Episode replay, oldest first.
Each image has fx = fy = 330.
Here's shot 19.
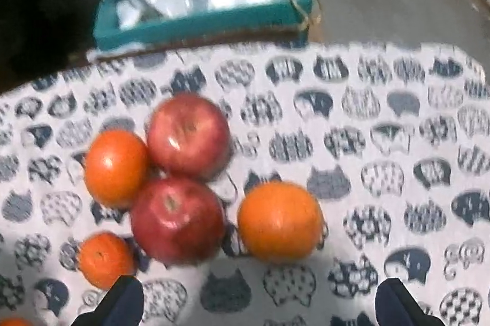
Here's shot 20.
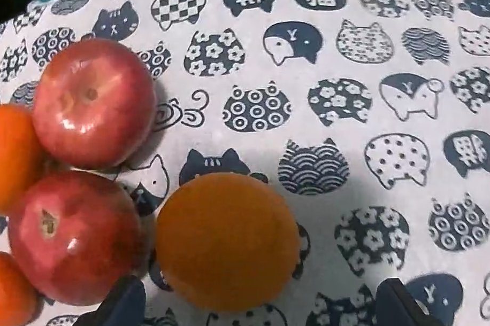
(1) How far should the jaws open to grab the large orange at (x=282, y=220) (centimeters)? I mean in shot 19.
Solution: 6.2
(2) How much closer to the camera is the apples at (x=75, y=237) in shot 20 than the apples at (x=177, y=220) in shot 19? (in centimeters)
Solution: 9.7
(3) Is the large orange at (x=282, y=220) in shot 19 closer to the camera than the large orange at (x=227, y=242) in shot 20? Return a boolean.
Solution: false
